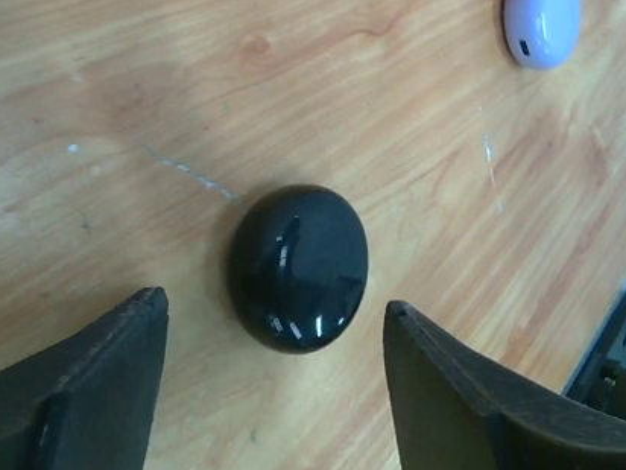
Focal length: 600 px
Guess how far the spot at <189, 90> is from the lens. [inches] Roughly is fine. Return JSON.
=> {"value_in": 6}
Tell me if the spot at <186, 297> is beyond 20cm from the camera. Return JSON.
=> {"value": false}
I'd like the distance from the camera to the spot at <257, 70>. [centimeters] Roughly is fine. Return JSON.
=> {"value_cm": 17}
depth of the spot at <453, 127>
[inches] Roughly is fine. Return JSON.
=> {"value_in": 10}
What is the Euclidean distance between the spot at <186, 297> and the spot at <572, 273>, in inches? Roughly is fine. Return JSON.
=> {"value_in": 11}
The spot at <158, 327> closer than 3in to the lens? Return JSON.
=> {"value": false}
